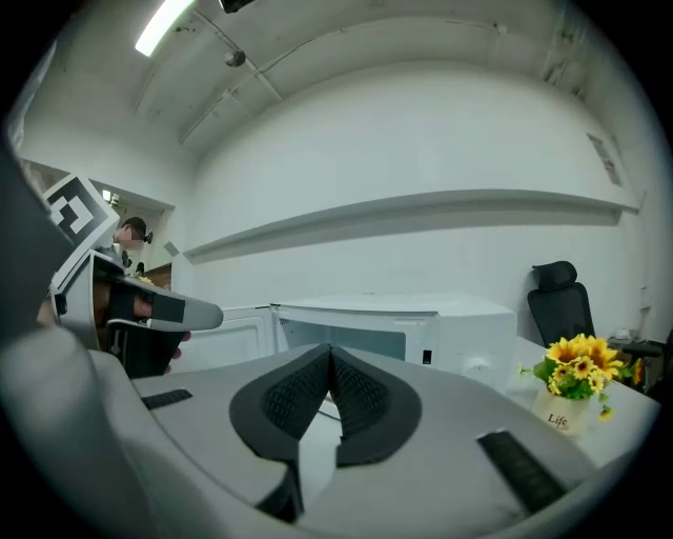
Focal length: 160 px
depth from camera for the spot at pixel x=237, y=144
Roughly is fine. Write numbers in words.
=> one hundred thirty-nine centimetres
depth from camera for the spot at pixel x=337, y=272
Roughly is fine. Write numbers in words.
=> ninety-eight centimetres
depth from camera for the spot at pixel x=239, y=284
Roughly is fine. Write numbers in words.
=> one hundred thirty-one centimetres
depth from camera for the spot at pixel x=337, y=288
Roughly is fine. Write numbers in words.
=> ninety-eight centimetres
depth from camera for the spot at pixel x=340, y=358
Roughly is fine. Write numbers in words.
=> nine centimetres
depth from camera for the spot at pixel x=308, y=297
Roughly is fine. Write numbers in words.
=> one hundred four centimetres
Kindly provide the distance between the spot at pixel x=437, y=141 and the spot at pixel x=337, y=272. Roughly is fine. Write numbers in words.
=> ninety-nine centimetres
